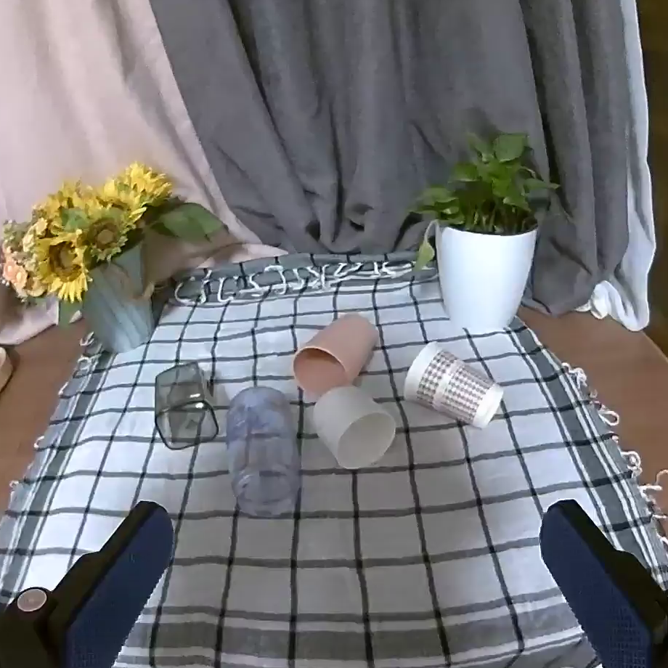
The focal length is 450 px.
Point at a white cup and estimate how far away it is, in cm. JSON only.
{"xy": [355, 428], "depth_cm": 41.6}
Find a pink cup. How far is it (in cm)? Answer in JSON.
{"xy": [322, 372], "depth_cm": 53.7}
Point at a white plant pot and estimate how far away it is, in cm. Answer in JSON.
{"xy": [484, 271], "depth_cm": 55.0}
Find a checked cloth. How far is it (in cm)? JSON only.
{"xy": [404, 579], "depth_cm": 34.7}
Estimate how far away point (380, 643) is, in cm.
30.3
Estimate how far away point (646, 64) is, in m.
0.420
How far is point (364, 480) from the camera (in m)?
0.435
